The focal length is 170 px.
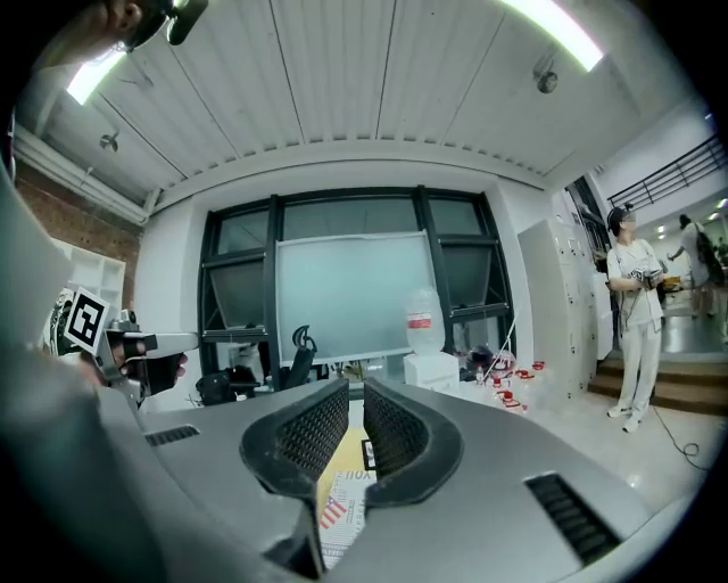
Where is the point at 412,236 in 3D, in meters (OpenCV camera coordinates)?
(0.549, -0.615, 1.736)

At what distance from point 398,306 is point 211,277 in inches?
83.55

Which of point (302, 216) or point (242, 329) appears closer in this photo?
point (242, 329)

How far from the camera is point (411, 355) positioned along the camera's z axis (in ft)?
3.86

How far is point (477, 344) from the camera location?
1.88 metres

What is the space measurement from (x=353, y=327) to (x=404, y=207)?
57.78 inches

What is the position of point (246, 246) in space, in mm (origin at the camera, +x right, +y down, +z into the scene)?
(-1330, -554, 1750)

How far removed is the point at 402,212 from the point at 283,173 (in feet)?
4.36

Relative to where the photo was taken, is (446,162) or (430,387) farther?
(446,162)

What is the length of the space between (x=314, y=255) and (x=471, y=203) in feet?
6.94

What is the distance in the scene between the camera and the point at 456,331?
6.142 feet

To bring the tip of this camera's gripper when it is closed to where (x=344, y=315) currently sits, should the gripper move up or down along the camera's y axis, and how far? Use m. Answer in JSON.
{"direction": "down", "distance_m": 0.155}

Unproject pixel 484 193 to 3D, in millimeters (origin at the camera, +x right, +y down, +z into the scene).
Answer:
(1588, -1303, 1750)

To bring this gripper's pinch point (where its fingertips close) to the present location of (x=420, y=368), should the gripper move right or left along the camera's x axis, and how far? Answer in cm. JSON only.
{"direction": "right", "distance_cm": 37.2}

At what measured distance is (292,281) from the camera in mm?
1637

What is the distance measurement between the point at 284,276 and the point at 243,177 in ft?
3.74

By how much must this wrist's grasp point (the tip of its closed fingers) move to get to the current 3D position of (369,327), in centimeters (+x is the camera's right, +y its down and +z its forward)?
(8.7, 26.4, 151.1)

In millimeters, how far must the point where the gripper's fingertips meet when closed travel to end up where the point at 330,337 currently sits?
1554

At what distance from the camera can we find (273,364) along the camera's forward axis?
56.61 inches

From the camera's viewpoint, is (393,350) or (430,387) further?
(393,350)

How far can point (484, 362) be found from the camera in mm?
1640

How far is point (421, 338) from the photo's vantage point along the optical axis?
1.06 meters

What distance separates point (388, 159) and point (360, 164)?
0.29 m

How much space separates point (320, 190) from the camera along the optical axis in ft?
5.60

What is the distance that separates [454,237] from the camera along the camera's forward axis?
1.66m
